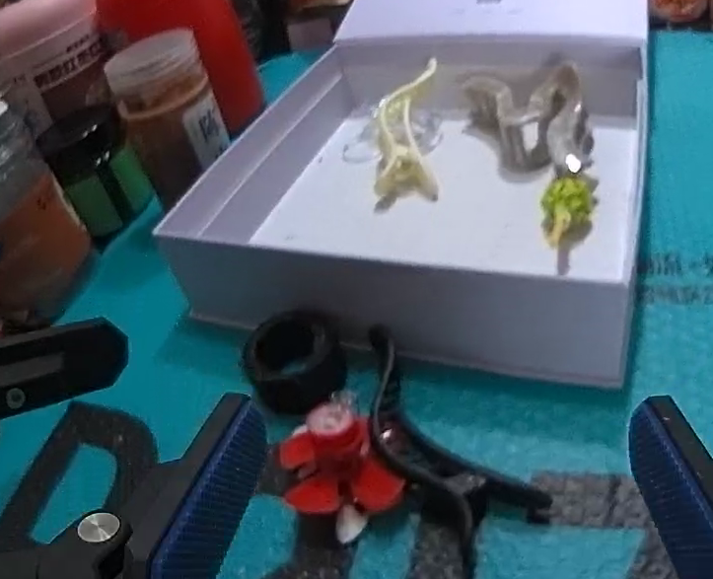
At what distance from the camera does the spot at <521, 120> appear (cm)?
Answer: about 32.6 cm
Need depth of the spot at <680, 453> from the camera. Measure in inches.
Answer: about 3.6 in
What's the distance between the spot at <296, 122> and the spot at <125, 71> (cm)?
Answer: about 12.0 cm
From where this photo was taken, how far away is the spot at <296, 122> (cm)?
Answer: about 38.8 cm
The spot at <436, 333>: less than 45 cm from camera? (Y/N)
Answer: Y
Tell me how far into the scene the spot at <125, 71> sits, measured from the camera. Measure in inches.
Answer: about 12.4 in
